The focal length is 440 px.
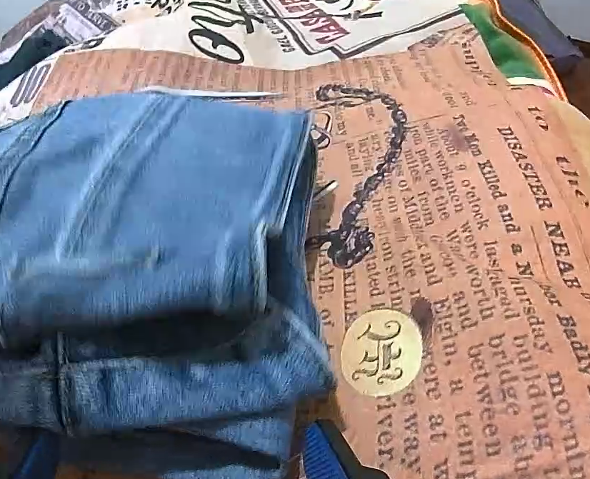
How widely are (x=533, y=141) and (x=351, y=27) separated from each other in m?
0.288

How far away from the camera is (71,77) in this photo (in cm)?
36.1

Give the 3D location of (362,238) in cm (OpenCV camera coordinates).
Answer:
(3.3, -0.1, 21.6)

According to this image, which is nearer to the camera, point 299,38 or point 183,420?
point 183,420

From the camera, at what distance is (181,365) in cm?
10.8

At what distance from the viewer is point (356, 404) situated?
0.139 metres

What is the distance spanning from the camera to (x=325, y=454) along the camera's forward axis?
0.095 meters

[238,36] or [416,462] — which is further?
[238,36]

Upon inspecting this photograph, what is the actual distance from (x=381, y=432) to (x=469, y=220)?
0.117 metres

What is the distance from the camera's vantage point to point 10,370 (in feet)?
0.308

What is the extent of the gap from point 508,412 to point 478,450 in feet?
0.052

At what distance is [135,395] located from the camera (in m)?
0.101

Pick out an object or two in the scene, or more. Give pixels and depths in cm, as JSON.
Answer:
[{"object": "blue denim pants", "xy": [77, 275], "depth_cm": 10.5}, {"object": "newspaper-print cover", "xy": [513, 345], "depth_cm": 13.5}]

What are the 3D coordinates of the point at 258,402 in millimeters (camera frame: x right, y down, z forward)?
(-9, 43, 111)

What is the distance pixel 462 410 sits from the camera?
0.404ft

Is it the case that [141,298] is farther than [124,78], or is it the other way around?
[124,78]

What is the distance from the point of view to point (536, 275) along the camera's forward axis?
169 mm

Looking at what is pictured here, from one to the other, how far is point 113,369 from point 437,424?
3.79 inches
